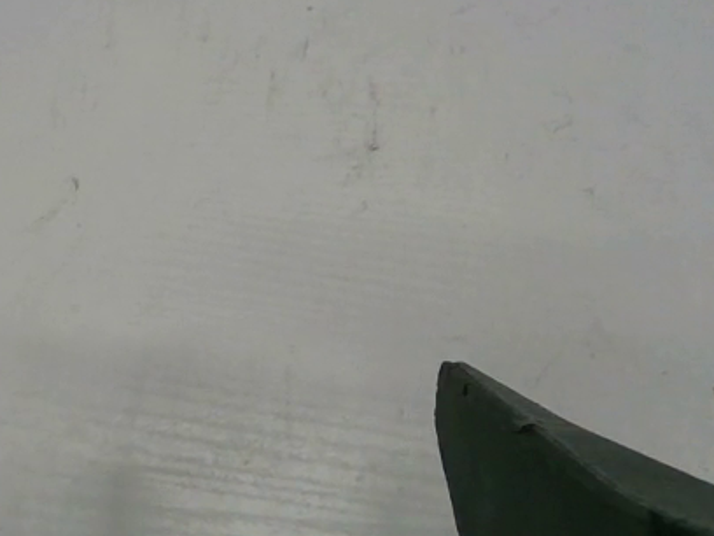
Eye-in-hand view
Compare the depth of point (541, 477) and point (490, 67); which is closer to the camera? point (541, 477)
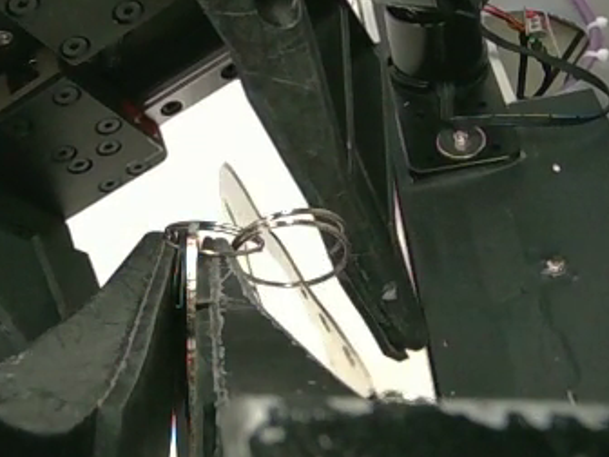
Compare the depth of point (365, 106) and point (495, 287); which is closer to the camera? point (365, 106)
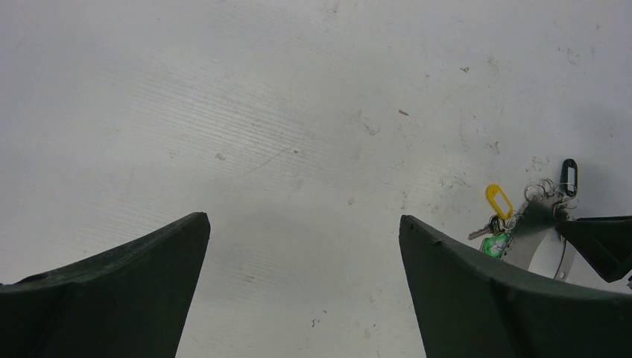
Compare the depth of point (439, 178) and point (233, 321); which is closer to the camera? point (233, 321)
